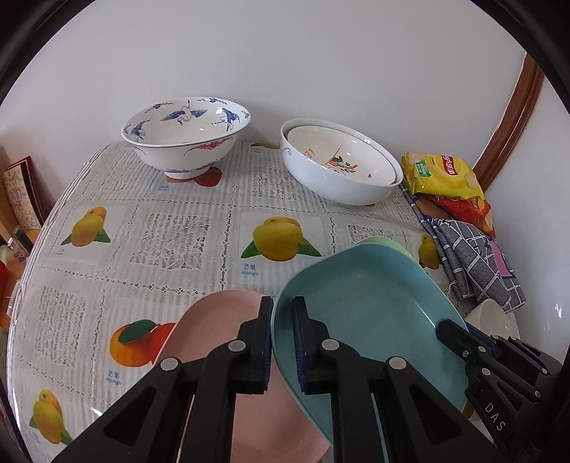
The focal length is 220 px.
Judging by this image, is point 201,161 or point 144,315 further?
point 201,161

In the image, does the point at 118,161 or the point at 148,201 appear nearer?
the point at 148,201

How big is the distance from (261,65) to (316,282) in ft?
1.167

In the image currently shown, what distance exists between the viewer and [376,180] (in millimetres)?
328

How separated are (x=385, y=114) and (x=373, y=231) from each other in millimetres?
276

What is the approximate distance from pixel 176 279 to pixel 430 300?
9.01 inches

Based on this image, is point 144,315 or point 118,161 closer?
point 144,315

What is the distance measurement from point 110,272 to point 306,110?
0.396 meters

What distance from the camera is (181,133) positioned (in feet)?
0.982

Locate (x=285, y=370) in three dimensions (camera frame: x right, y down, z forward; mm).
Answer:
(2, 64, 102)

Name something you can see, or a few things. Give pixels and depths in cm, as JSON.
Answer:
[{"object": "pink plate", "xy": [214, 321], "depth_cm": 16.4}]

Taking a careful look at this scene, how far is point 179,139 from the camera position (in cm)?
29.8

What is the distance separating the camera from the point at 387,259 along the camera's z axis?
0.532ft

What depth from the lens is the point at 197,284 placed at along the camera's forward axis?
0.640 feet

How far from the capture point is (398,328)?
145 millimetres

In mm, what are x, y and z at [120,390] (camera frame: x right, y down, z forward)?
(-136, 121, 118)

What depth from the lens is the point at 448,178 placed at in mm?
322

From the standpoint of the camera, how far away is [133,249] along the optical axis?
0.649 ft
